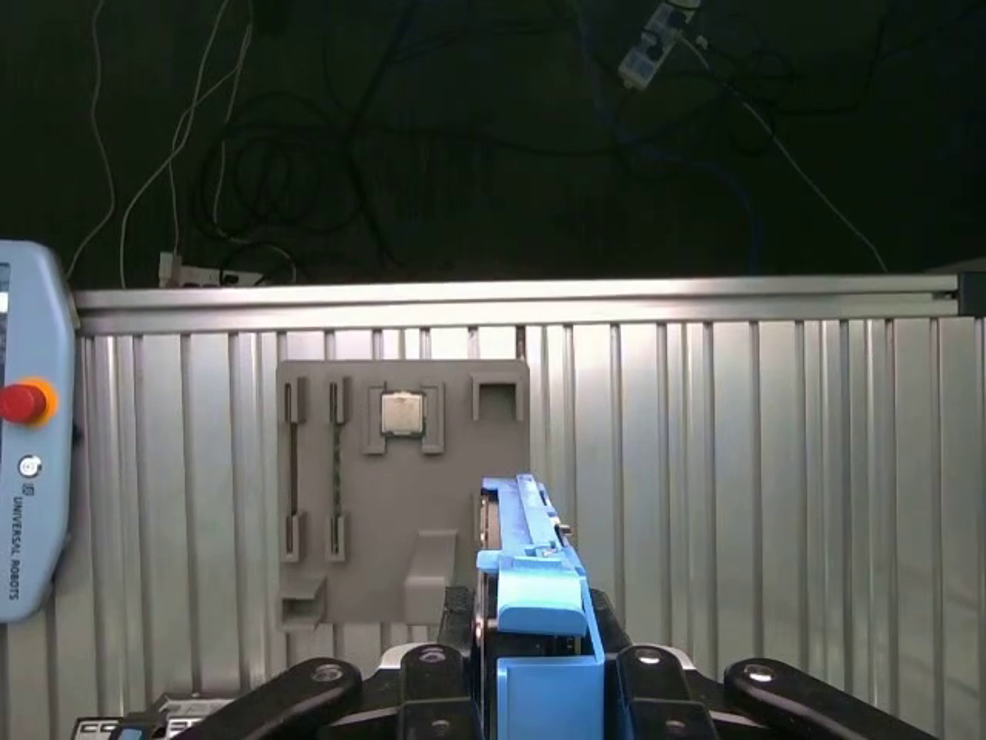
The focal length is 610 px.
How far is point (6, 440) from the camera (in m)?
0.464
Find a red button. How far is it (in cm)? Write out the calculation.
Pixel: (22, 401)
Opposite edges: (23, 384), (23, 423)
Size in pixels = 423 - 384 = 39 px
True size ≈ 2.9 cm
Depth = focal length · true size / size in pixels = 610 · 2.9 / 39 = 45.4 cm
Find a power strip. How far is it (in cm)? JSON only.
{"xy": [663, 31], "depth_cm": 134.7}
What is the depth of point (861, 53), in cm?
136.8
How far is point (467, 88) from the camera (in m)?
1.343
